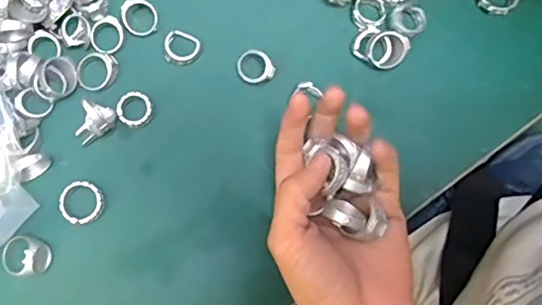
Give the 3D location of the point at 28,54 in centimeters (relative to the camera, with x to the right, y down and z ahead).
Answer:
(-16.1, -6.5, 34.1)

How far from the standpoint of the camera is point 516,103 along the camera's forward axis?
378 mm

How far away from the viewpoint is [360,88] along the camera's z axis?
0.363 m

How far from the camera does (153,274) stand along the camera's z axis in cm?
33.8

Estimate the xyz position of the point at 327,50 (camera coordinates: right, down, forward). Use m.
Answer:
(0.036, -0.069, 0.365)

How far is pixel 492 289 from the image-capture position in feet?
1.013

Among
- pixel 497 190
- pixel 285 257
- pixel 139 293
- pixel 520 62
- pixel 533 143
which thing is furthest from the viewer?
pixel 533 143

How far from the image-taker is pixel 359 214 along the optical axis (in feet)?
1.022

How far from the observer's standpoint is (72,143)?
34.4 cm

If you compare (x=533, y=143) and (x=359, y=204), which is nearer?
(x=359, y=204)

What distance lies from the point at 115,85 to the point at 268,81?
101mm

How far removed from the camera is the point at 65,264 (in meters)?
0.335

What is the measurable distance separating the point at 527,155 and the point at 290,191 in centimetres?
29.9

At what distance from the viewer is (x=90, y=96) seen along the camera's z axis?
13.65 inches

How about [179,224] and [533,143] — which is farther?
[533,143]

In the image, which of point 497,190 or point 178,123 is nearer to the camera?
point 178,123

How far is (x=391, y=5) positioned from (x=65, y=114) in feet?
0.748

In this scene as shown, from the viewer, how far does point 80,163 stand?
343 mm

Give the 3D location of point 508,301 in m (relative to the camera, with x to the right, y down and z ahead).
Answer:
(0.115, 0.073, 0.287)

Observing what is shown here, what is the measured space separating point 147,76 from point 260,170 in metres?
0.097

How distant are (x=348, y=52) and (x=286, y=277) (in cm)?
15.9

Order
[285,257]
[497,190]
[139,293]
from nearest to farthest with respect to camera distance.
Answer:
[285,257] < [139,293] < [497,190]

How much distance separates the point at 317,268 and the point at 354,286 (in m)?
0.022
